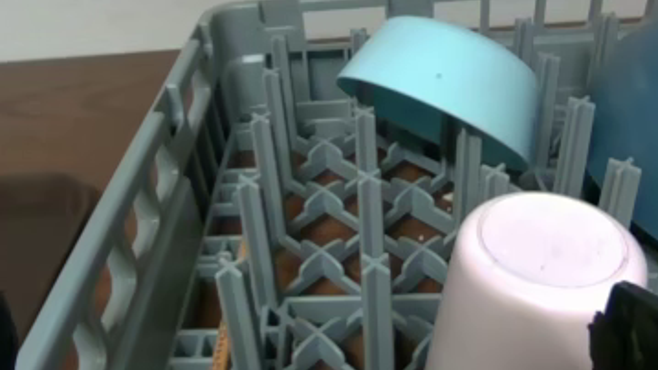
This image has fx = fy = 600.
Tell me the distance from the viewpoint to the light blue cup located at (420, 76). approximately 11.7 inches
